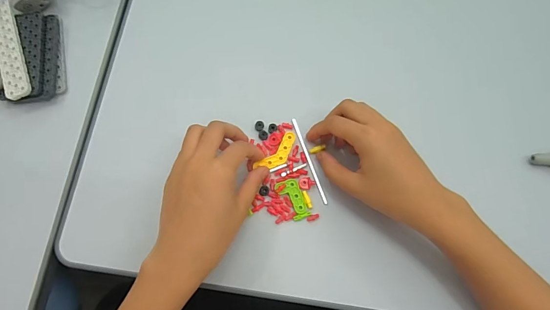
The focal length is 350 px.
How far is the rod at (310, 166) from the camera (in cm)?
37.4
